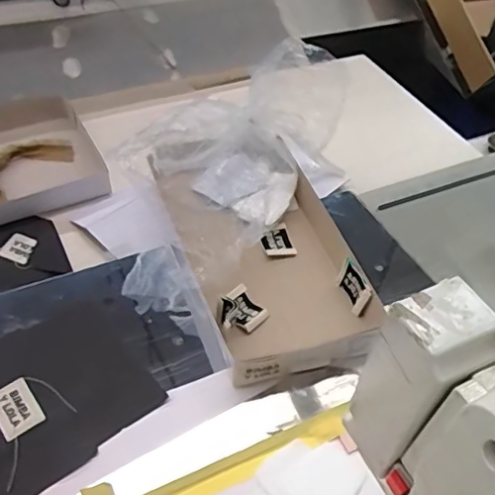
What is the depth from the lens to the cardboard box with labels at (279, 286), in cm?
59.2
